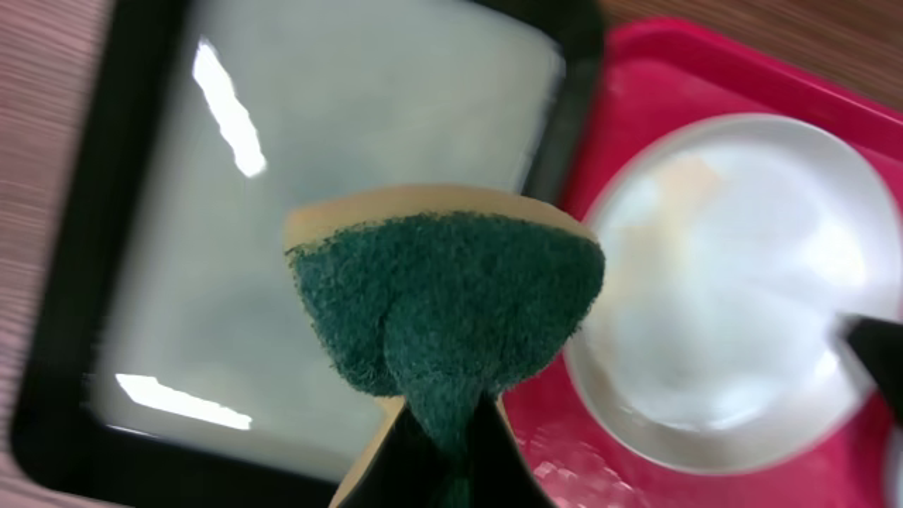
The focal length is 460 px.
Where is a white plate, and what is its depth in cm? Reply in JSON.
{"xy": [744, 223], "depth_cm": 24.3}
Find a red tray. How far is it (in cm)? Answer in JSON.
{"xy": [685, 76], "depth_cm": 23.0}
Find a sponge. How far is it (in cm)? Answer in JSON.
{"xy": [446, 273], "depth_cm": 7.8}
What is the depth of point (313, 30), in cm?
21.2
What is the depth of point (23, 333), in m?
0.220
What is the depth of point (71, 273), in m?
0.189
